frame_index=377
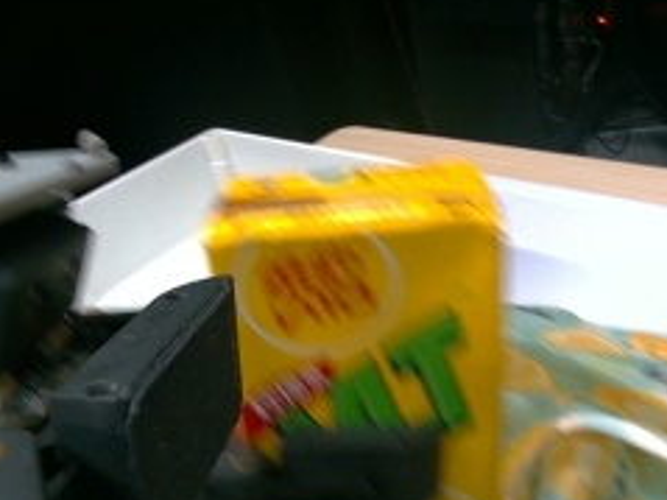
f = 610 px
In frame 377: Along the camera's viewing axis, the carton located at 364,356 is 152mm out.
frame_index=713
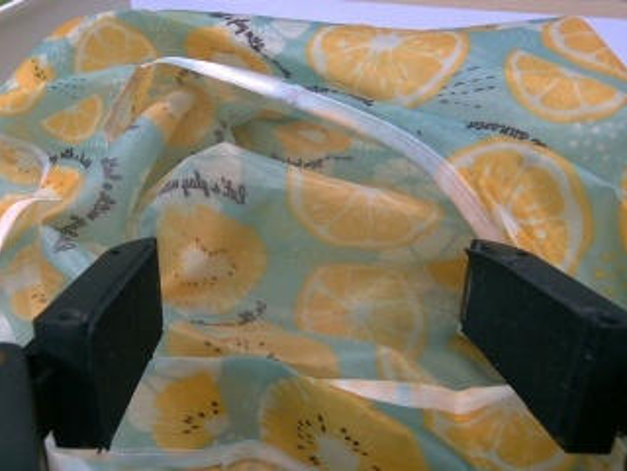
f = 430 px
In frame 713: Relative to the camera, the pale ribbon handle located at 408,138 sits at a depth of 139mm.
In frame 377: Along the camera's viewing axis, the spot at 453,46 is 1600mm out.
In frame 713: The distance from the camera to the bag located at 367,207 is 138mm.
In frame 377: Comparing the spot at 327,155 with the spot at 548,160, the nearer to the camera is the spot at 327,155.
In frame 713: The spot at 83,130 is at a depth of 202mm.
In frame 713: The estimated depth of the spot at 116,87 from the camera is 193mm.
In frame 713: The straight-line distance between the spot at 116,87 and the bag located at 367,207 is 137mm.
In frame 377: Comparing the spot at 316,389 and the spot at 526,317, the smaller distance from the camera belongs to the spot at 316,389.
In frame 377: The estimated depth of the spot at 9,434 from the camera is 68mm.
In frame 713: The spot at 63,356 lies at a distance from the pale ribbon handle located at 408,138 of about 115mm.
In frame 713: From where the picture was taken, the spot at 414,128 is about 143mm away.
